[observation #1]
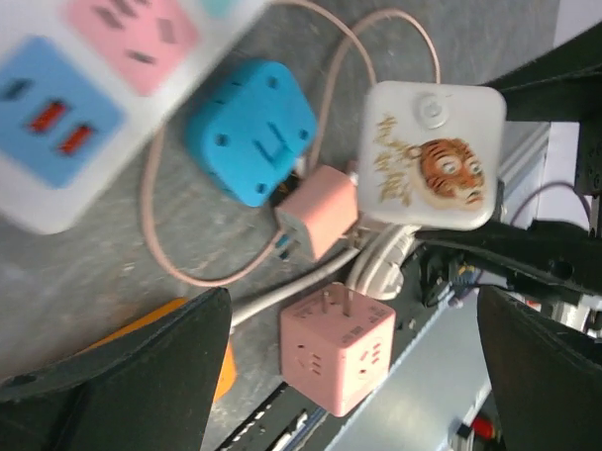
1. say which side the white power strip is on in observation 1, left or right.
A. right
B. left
B
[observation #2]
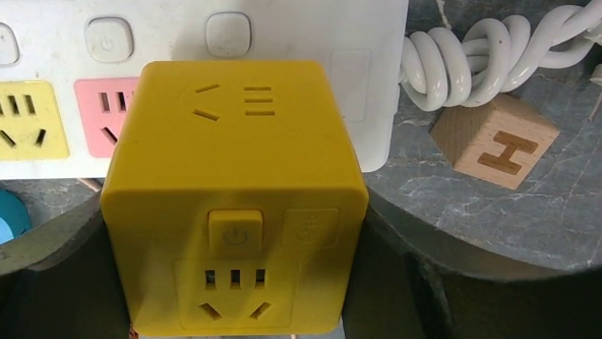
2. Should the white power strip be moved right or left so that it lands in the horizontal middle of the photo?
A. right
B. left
A
